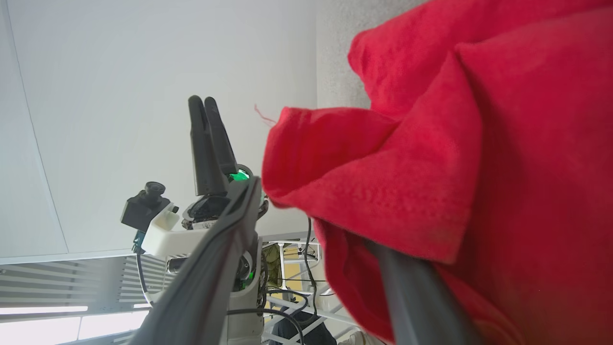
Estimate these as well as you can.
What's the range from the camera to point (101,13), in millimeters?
approximately 537 millimeters
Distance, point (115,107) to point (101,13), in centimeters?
approximately 22.5 centimeters
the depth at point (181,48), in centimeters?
approximately 58.6 centimeters
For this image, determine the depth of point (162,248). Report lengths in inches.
approximately 7.5 inches
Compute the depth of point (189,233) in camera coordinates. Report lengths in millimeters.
approximately 193 millimeters
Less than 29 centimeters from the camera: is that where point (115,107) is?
no
